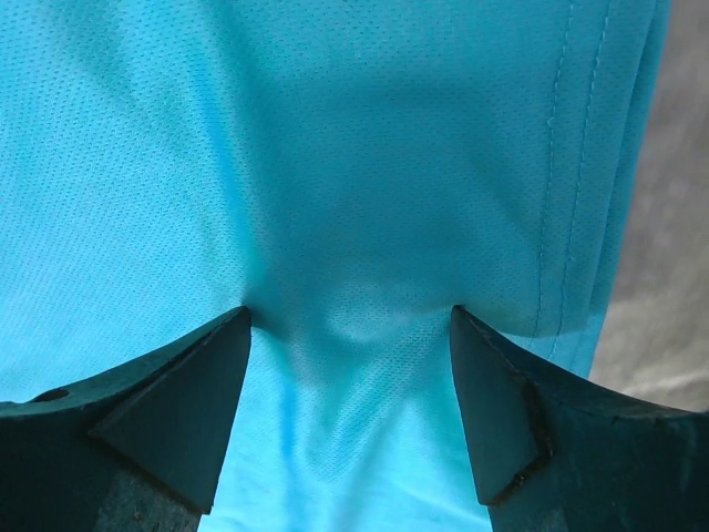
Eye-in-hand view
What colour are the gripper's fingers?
Black or very dark grey

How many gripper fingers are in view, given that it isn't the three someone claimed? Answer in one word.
Two

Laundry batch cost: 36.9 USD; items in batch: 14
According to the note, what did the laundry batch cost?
36.9 USD

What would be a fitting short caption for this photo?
Gripper over rumpled fabric

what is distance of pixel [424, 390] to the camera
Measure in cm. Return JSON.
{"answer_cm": 16.5}

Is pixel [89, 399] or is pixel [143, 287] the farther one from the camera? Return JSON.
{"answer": "pixel [143, 287]"}

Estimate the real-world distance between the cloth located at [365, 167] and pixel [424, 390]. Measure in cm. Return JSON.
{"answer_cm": 9.0}

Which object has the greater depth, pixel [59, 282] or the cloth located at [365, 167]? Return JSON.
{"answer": "pixel [59, 282]"}

